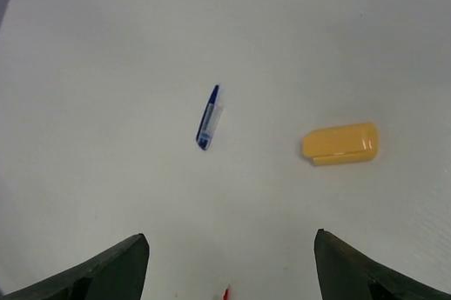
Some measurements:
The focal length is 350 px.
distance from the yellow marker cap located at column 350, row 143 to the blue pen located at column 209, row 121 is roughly 113 millimeters
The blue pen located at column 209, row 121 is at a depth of 269 millimeters.
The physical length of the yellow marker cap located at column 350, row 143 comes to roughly 45 millimeters.
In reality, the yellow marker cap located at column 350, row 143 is 23 millimeters wide.
